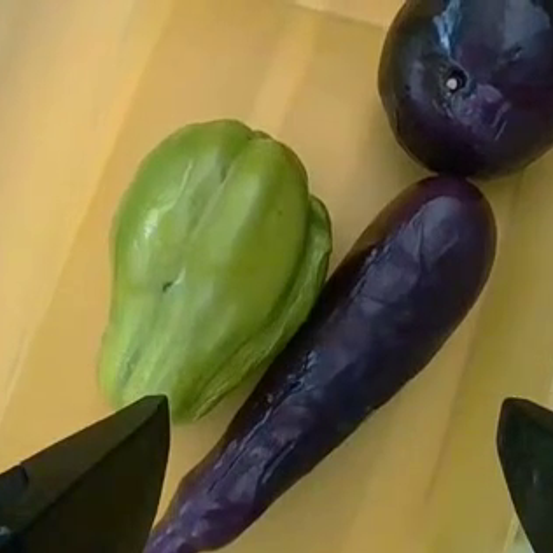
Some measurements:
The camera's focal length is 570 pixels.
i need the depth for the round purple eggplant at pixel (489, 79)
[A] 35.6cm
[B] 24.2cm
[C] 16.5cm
C

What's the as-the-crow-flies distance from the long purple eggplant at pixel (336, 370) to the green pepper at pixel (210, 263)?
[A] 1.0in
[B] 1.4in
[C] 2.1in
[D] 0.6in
C

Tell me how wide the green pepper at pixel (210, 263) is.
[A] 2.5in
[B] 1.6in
A

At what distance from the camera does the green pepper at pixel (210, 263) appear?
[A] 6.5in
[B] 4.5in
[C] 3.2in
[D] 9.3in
A

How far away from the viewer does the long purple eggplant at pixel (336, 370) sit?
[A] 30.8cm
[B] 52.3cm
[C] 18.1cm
C

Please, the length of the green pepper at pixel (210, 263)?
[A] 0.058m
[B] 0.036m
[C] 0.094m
C

